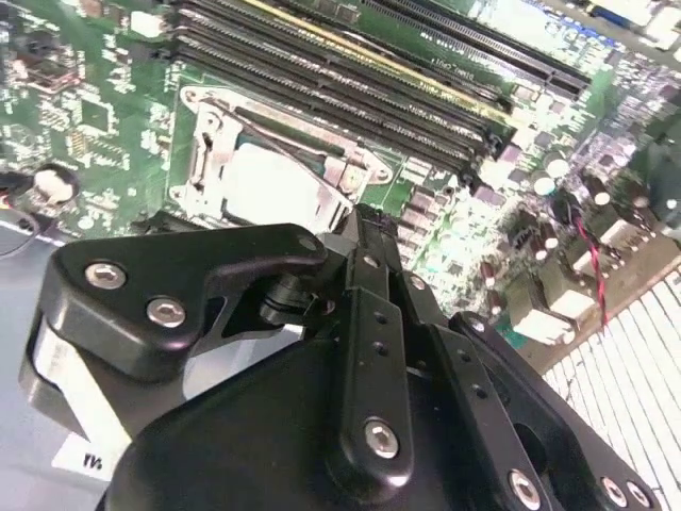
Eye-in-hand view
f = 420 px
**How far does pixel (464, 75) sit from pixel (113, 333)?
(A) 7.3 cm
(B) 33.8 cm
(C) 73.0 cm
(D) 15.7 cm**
D

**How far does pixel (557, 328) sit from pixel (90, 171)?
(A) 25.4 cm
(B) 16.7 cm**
A

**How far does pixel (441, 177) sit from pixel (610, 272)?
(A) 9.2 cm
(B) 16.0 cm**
A

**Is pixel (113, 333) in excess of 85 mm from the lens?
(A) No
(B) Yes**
A

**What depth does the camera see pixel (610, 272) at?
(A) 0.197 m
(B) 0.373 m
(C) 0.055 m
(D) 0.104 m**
A

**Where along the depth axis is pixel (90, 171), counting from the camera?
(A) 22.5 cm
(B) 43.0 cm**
A

